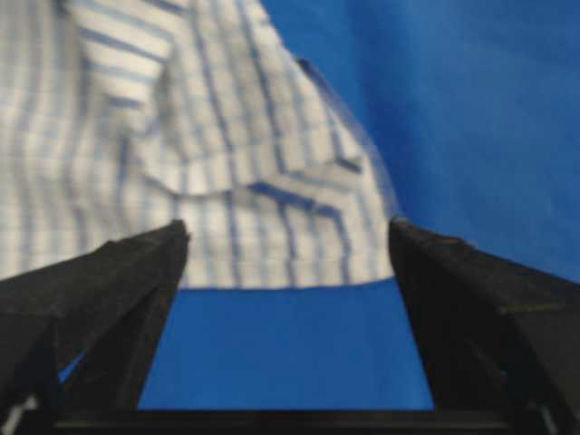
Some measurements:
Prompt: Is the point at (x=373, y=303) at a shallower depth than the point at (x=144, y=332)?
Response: No

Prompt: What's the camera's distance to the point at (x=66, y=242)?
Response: 29.9 centimeters, roughly.

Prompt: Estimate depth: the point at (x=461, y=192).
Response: Maybe 31.2 centimeters.

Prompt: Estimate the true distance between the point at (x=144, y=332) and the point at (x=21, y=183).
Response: About 19.1 centimeters apart.

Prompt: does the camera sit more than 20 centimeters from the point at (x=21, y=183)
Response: Yes

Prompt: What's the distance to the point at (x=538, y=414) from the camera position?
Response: About 8.4 centimeters.

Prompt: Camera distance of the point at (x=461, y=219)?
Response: Its depth is about 30.9 centimeters.

